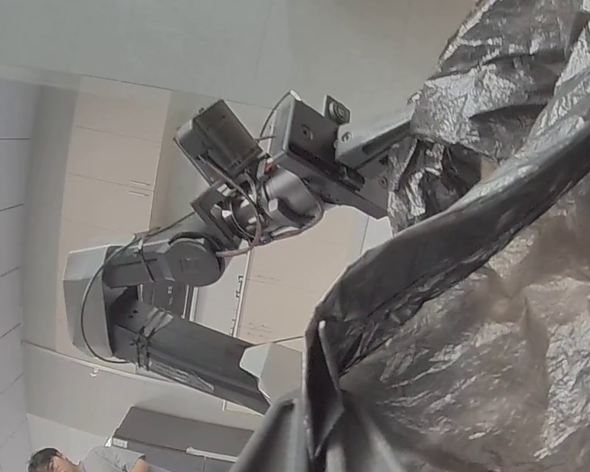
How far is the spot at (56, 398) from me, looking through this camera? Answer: about 127.7 inches
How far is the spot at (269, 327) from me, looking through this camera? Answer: about 109.6 inches
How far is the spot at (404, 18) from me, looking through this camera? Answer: about 39.3 inches
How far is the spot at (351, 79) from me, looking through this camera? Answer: about 40.6 inches
